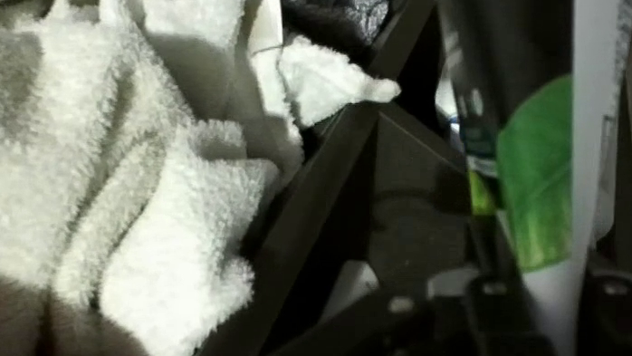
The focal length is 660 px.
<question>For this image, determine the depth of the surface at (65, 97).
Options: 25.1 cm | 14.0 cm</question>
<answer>25.1 cm</answer>
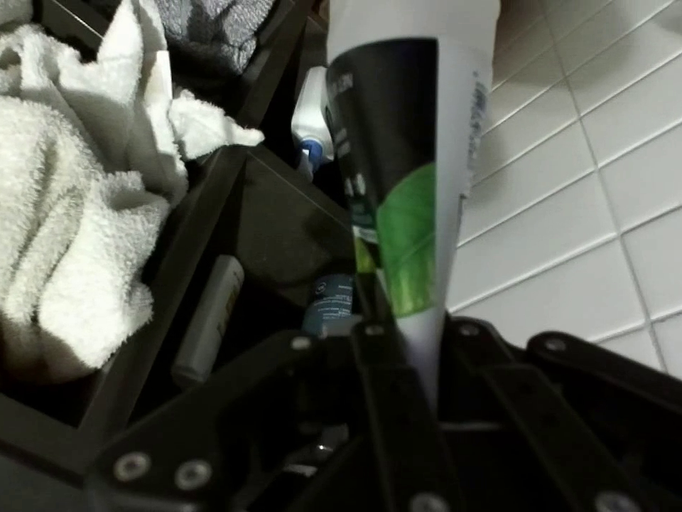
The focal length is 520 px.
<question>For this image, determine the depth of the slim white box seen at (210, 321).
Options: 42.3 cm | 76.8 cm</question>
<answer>42.3 cm</answer>
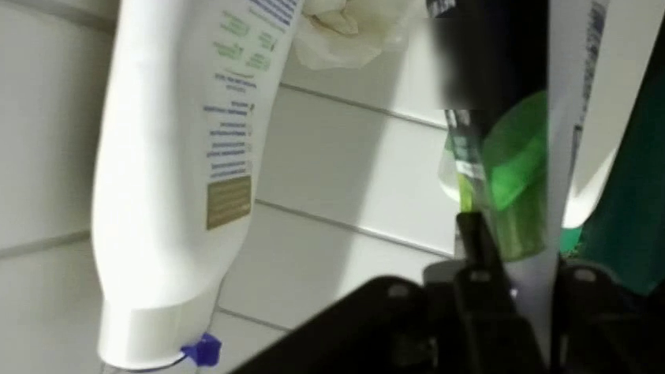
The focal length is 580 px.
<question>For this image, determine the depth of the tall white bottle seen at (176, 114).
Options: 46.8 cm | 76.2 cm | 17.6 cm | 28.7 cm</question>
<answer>17.6 cm</answer>
